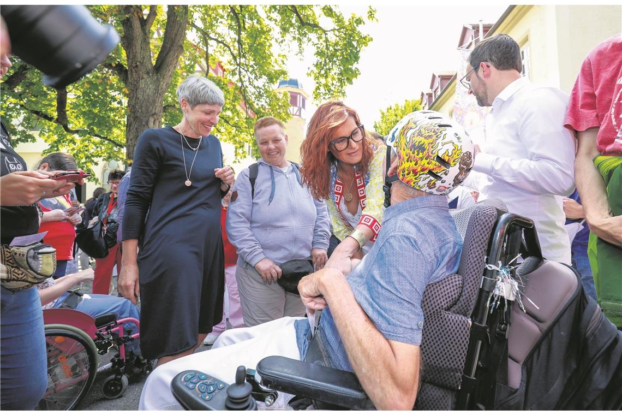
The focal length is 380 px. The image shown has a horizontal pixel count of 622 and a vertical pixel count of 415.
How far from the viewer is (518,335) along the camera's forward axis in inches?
48.7

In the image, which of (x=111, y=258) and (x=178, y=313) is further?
(x=111, y=258)

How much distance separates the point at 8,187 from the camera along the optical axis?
4.46ft

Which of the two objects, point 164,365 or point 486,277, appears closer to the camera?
point 486,277

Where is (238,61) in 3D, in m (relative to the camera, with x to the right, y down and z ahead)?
(-2.29, -4.61, 12.04)

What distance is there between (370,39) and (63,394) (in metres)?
10.4

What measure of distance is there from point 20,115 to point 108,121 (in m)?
2.98

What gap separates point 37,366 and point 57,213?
2.52m

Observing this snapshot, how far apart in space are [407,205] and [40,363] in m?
1.72

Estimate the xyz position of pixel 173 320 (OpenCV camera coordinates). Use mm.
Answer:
(-912, 746, 2512)

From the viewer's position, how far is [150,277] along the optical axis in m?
2.52

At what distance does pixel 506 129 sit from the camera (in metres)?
2.40

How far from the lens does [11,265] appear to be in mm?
1468

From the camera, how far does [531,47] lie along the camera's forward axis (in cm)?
1108

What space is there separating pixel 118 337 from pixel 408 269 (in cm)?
328

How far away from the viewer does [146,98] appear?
8188 millimetres

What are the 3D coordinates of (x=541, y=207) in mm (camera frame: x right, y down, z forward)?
(1399, -2, 2303)

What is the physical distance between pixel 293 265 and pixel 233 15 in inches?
385

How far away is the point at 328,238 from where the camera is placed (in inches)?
138

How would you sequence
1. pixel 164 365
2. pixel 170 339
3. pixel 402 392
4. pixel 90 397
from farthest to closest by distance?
pixel 90 397
pixel 170 339
pixel 164 365
pixel 402 392

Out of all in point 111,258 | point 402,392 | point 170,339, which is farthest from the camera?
point 111,258

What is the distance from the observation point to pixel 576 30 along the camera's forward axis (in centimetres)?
911
